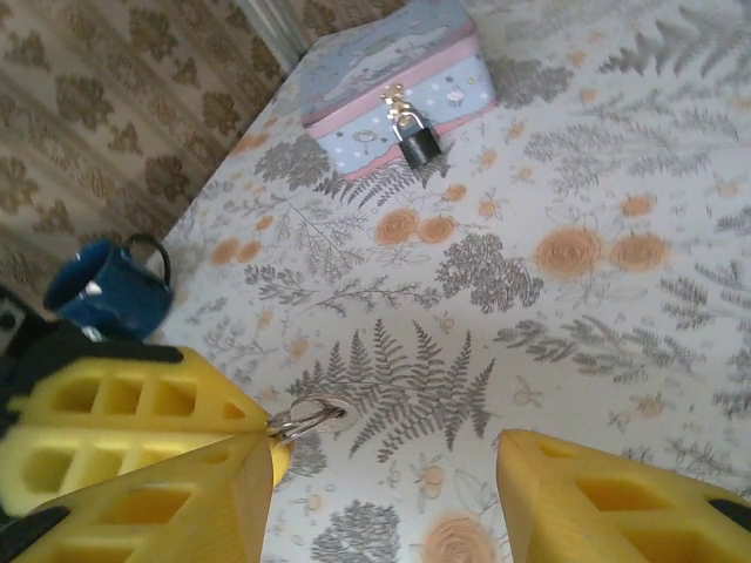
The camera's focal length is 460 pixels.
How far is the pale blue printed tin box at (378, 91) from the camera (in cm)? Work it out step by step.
Physical size ~ 16.9 cm
Endpoints: (303, 123), (479, 49)
Size in pixels = sqrt((479 - 303)**2 + (123 - 49)**2) = 191 px
Distance from the camera = focal length * physical size / size in pixels = 460 * 16.9 / 191 = 40.7 cm
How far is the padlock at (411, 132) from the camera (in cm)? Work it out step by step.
Physical size ~ 5.0 cm
Endpoints: (402, 113), (427, 162)
Size in pixels = sqrt((427 - 402)**2 + (162 - 113)**2) = 55 px
Distance from the camera = focal length * physical size / size in pixels = 460 * 5.0 / 55 = 41.8 cm
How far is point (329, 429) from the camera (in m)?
0.31
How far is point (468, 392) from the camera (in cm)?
28.0
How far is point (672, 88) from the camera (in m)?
0.34
